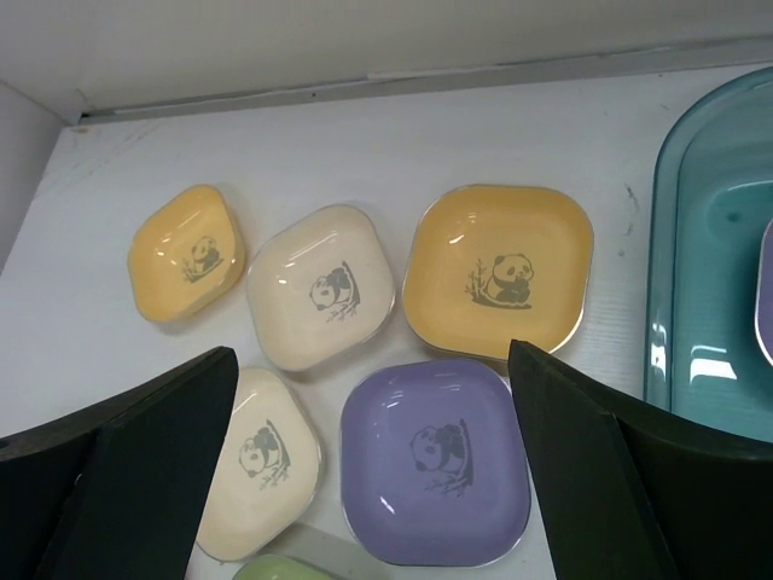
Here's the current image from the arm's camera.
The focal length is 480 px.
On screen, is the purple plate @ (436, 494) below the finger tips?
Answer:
Yes.
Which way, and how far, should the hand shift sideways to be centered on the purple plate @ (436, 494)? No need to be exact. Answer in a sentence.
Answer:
The lateral shift required before the jaws line up with the purple plate @ (436, 494) is 4 cm to the right.
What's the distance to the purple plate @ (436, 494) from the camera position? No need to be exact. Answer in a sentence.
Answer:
The camera is separated from the purple plate @ (436, 494) by 37 cm.
